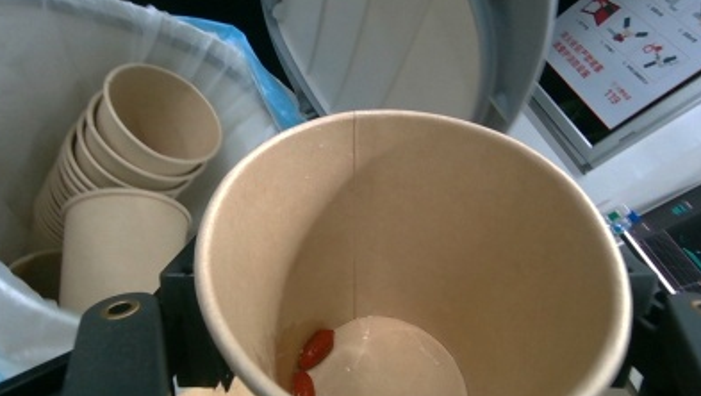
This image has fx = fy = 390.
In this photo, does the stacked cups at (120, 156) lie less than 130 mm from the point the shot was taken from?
No.
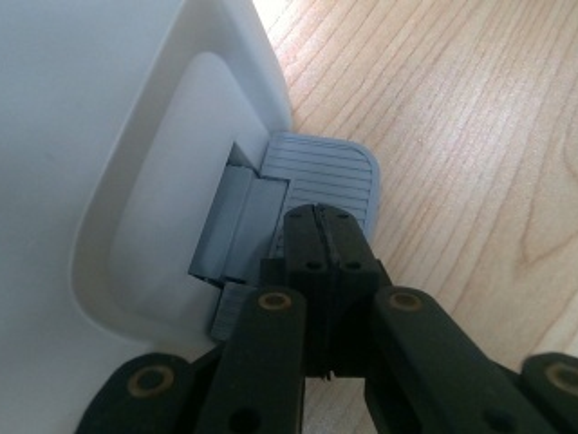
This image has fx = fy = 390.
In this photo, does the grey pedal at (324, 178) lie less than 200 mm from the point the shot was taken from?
Yes.
